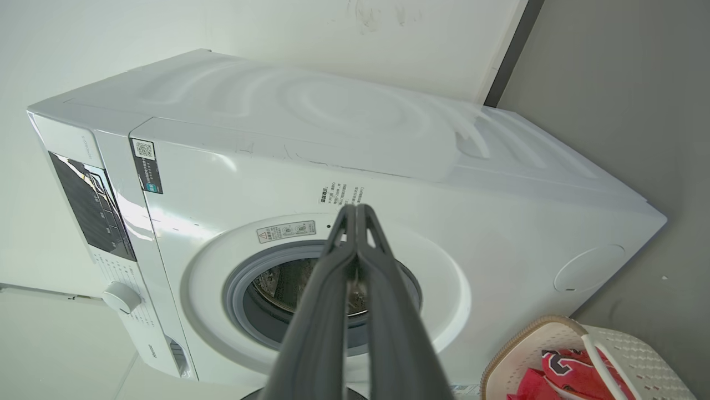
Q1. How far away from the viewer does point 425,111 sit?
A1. 58.9 centimeters

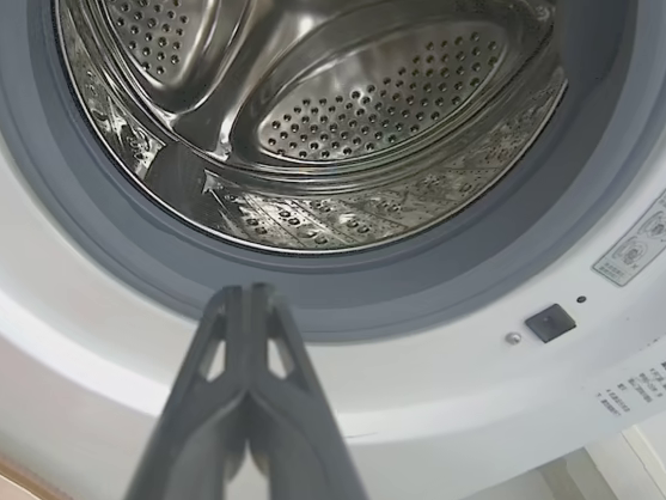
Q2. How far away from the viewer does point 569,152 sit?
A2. 33.4 centimeters

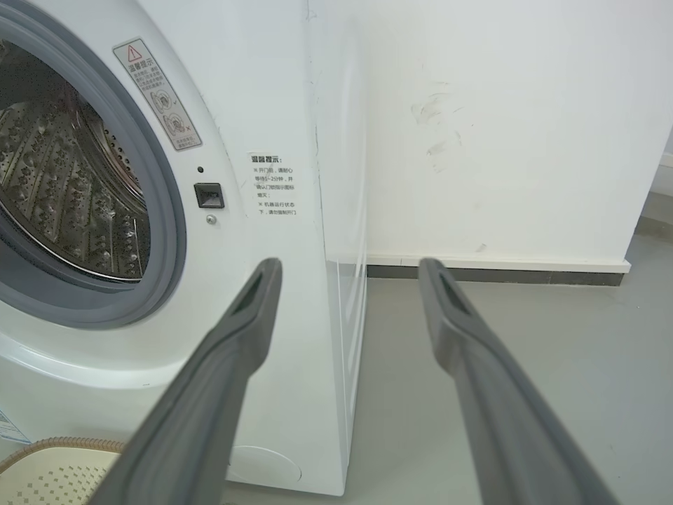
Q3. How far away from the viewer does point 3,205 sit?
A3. 46.2 centimeters

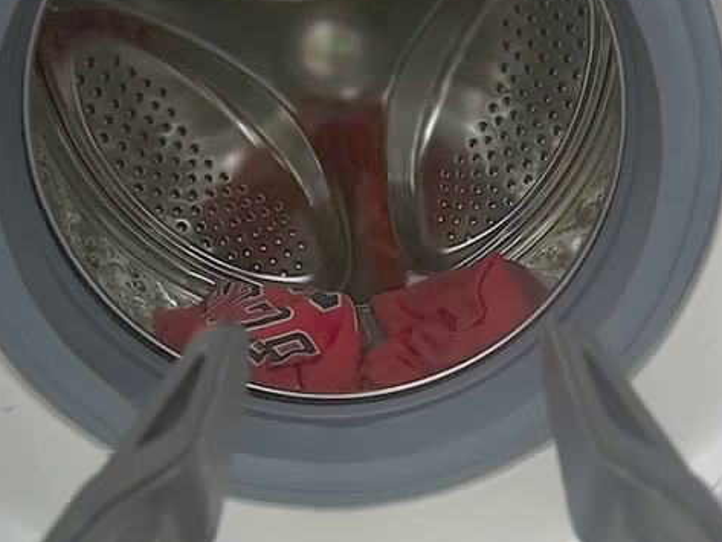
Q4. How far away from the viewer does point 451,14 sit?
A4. 67.1 centimeters

